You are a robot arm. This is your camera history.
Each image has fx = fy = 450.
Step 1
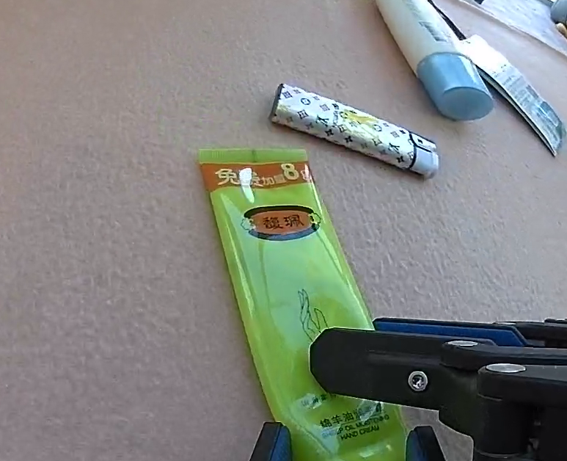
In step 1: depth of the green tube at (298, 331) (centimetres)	13.8
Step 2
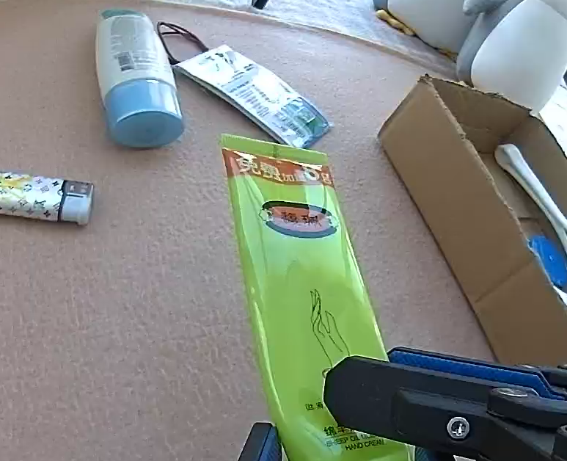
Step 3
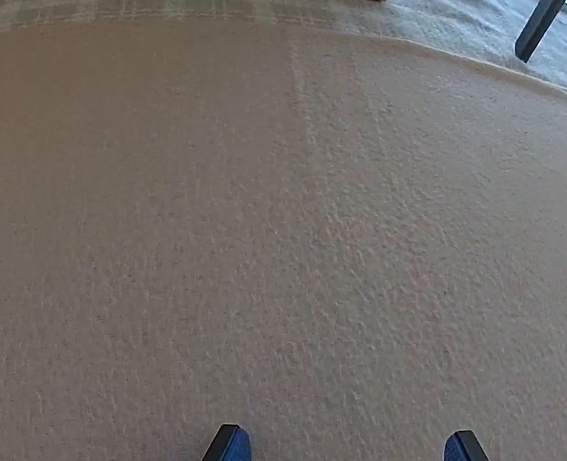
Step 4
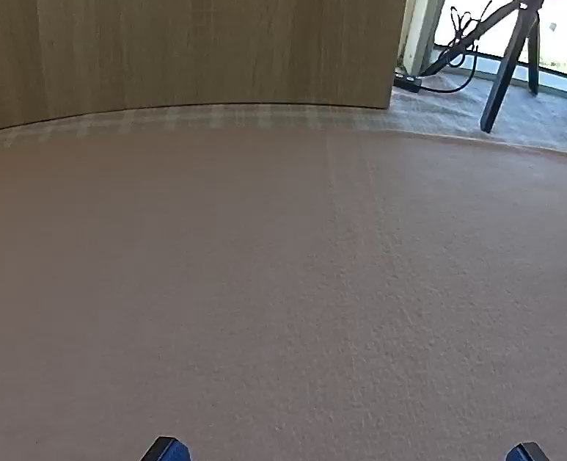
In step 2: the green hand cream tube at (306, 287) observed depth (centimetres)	13.5
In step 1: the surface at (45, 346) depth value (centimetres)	12.2
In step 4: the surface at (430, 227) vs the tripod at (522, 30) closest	surface at (430, 227)
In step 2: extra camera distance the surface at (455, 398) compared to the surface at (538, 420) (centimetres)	2.1
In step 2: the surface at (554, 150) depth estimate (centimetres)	36.7
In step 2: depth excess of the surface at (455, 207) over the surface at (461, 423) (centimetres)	20.1
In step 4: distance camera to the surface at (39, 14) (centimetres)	39.4
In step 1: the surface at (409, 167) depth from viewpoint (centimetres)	20.5
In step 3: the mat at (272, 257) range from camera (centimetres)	15.3
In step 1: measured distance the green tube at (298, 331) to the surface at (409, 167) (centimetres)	10.5
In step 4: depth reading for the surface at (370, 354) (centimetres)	25.9
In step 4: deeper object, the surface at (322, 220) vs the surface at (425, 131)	surface at (425, 131)
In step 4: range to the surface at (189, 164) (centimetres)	39.2
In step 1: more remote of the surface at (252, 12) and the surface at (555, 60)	surface at (555, 60)
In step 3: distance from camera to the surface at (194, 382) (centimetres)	12.5
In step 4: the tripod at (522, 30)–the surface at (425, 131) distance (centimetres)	17.6
